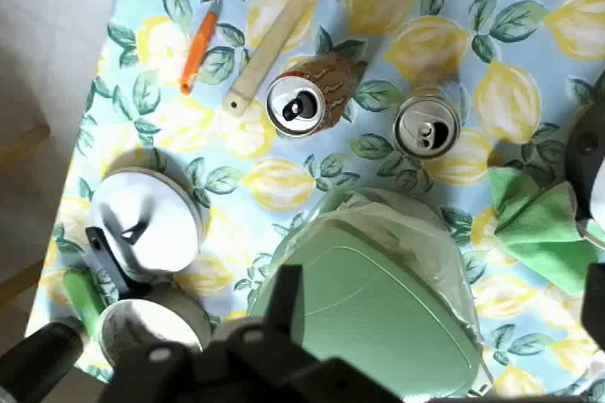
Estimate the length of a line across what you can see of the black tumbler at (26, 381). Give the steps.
Physical size ~ 8.4 cm
Edge pixels: (5, 353), (41, 401)
Apparent size = sqrt((41 - 5)**2 + (401 - 353)**2) = 60 px
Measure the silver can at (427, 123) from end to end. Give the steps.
Physical size ~ 5.7 cm
Edge pixels: (401, 150), (449, 102)
Apparent size = sqrt((449 - 401)**2 + (150 - 102)**2) = 68 px
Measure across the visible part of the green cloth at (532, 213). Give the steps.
Physical size ~ 14.7 cm
Edge pixels: (490, 186), (598, 257)
Apparent size = sqrt((598 - 490)**2 + (257 - 186)**2) = 129 px
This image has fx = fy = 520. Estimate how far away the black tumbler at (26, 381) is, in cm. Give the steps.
Distance = focal length * physical size / apparent size = 520 * 8.4 / 60 = 72.8 cm
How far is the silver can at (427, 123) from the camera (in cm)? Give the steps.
Distance = focal length * physical size / apparent size = 520 * 5.7 / 68 = 43.6 cm
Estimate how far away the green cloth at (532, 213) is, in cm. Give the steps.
Distance = focal length * physical size / apparent size = 520 * 14.7 / 129 = 59.3 cm
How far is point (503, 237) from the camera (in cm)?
59.9
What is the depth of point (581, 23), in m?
0.519
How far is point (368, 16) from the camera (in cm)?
55.5
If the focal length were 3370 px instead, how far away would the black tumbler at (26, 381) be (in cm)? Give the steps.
Distance = focal length * physical size / apparent size = 3370 * 8.4 / 60 = 471.8 cm
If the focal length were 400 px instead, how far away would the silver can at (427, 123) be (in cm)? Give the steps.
Distance = focal length * physical size / apparent size = 400 * 5.7 / 68 = 33.5 cm
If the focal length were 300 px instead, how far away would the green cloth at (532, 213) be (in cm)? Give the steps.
Distance = focal length * physical size / apparent size = 300 * 14.7 / 129 = 34.2 cm
